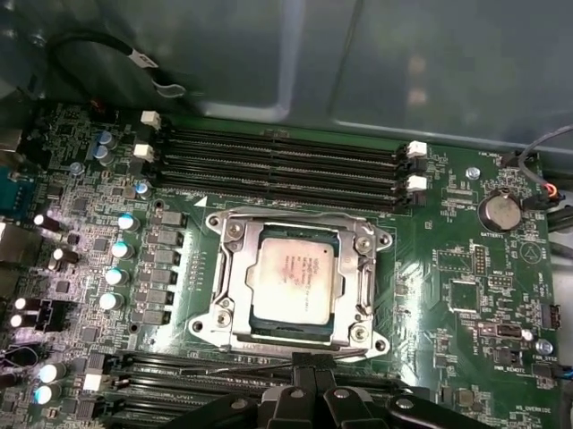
| Distance (the cpu cover near [363, 269], the surface at [502, 67]) | 11.1 centimetres |
| the cpu cover near [363, 269] z distance from camera | 18.6 centimetres |
| nearest to cam (the surface at [98, 180]|the surface at [203, 397]) | the surface at [203, 397] |
| the surface at [496, 63] range from camera | 14.8 centimetres |
| est. distance the surface at [496, 63] to the surface at [74, 18] | 18.0 centimetres |
| viewer distance to the surface at [502, 67] | 15.0 centimetres |
